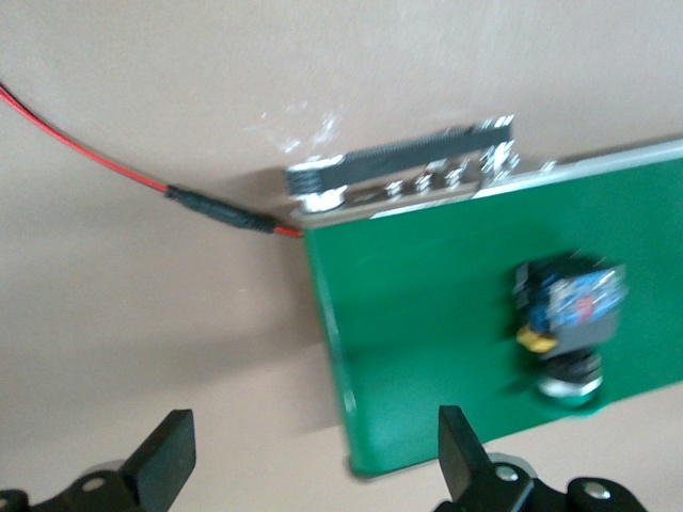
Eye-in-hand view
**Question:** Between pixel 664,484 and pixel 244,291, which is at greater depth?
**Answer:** Pixel 664,484.

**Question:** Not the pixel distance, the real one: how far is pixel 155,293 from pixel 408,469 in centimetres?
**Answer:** 17.8 cm.

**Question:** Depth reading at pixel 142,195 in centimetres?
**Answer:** 22.1 cm.

